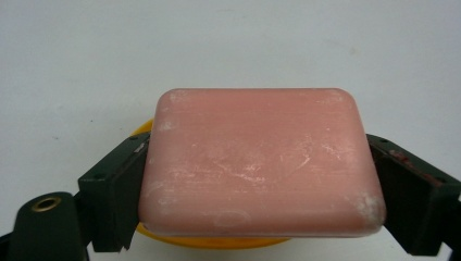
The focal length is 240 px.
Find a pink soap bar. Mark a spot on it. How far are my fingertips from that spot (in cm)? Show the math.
Where the fingertips would meet: at (250, 146), depth ≈ 11.4 cm
Pink soap bar: at (261, 171), depth ≈ 7.1 cm
Ahead = object depth - fingertip depth = 7.1 - 11.4 = -4.3 cm
Right of the fingertips ≈ 0.0 cm
Down from the fingertips ≈ 0.5 cm
Total distance = sqrt(ahead^2 + right^2 + down^2) = sqrt((-4.3)^2 + 0.0^2 + 0.5^2) = 4.3 cm
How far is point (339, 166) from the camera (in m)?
0.072
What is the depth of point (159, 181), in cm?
7.1
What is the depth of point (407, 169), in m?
0.068
